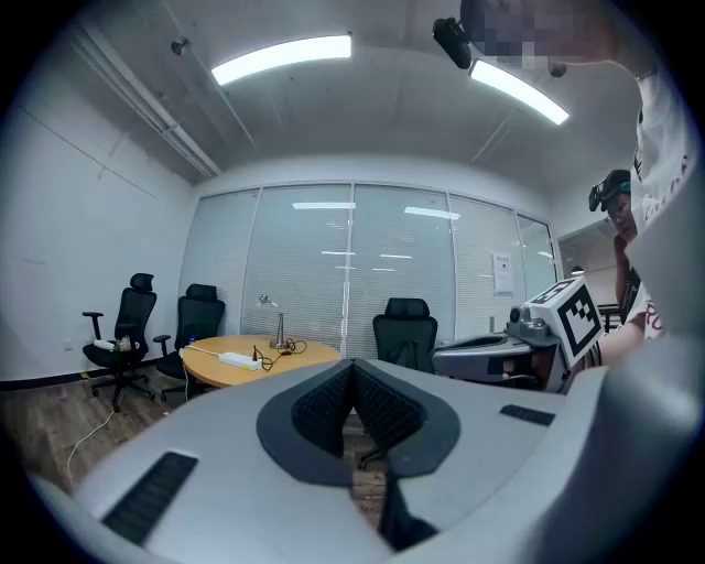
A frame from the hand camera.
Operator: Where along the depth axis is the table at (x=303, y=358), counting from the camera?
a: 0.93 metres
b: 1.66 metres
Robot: a
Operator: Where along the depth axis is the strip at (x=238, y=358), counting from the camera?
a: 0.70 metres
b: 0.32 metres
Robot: a
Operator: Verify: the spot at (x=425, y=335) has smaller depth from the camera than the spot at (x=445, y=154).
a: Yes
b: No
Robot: a
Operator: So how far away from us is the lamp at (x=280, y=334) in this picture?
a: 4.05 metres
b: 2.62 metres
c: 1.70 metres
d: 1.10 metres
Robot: d
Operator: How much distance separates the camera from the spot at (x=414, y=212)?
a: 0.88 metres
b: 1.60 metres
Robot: b
